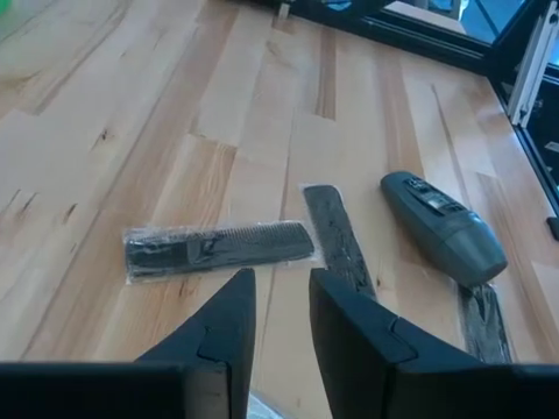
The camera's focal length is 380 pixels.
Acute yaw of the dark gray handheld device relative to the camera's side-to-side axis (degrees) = 63
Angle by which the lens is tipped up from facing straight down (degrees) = 43
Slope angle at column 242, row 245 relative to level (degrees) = 0
